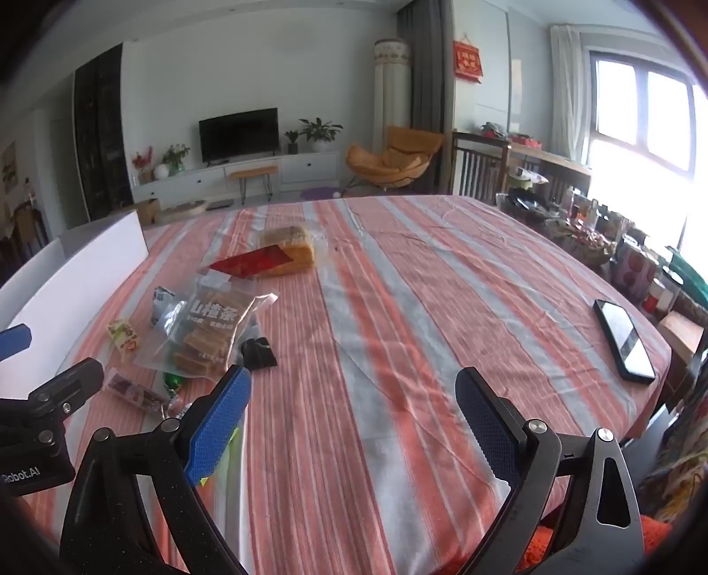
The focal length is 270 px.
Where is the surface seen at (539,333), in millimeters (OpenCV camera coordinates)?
(224, 49, 266)

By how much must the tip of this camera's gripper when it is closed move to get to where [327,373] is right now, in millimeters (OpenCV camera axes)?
(-22, 35, 106)

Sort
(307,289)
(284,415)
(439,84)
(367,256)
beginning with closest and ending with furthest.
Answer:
(284,415), (307,289), (367,256), (439,84)

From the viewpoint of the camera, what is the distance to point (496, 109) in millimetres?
2026

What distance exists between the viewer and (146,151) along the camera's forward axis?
2135mm

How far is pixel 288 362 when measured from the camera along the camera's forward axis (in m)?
0.243

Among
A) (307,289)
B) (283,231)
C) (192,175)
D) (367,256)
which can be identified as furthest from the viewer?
(192,175)

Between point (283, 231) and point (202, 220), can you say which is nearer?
point (283, 231)

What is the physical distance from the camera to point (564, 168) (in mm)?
2088

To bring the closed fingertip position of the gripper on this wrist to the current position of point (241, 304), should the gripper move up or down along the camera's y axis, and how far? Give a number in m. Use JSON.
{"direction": "up", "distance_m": 0.024}

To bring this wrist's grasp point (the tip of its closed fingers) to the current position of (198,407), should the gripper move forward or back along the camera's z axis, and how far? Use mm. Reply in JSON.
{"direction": "back", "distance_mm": 56}

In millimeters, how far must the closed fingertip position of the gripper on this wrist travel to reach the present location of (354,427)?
90

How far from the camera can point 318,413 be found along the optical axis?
0.200 meters

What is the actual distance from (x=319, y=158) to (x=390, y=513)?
2946 millimetres

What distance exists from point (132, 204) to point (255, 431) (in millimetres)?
3394

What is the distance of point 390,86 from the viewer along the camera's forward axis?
7.139 feet

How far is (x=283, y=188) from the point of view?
8.799 ft

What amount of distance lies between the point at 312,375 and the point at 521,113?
3.470m

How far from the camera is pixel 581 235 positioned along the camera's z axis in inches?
21.54

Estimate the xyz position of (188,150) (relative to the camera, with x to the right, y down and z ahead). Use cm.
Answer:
(-177.9, -155.8, 230.9)

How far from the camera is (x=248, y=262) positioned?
308 mm

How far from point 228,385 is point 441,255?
1.291 feet

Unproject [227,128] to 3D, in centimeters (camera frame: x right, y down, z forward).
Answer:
(-130.6, -172.8, 228.9)

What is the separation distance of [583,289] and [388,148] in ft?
8.094

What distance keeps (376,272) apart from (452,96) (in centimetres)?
247.9

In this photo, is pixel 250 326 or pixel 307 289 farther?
pixel 307 289
